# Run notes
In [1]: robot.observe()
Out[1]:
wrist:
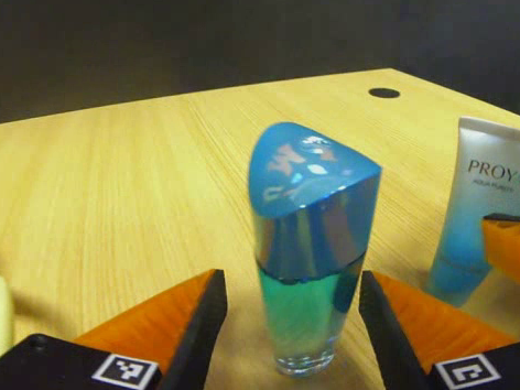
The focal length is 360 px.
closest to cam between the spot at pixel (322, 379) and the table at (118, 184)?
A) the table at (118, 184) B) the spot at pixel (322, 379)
B
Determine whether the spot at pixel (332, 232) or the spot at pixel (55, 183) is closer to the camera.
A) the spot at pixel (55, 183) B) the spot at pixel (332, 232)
B
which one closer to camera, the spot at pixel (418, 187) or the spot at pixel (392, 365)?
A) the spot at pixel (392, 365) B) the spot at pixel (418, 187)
A
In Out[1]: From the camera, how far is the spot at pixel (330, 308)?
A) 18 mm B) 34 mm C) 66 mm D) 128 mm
D
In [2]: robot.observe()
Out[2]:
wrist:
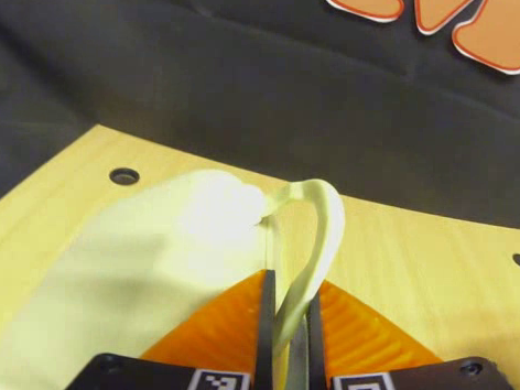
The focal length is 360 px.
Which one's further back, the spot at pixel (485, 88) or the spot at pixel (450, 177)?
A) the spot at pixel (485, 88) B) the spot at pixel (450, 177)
B
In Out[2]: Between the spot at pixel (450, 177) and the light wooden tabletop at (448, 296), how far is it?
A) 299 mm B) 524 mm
A
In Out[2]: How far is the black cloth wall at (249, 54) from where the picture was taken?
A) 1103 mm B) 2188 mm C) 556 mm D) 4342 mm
C
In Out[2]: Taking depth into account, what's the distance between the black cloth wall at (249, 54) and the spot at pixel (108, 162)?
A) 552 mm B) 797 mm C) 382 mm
C
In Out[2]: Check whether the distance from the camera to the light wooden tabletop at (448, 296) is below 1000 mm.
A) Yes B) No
A
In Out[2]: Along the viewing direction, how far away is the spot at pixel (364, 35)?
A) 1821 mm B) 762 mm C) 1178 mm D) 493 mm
D
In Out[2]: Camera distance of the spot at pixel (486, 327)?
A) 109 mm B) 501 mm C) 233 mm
B
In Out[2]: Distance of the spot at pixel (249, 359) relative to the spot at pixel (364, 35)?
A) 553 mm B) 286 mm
A
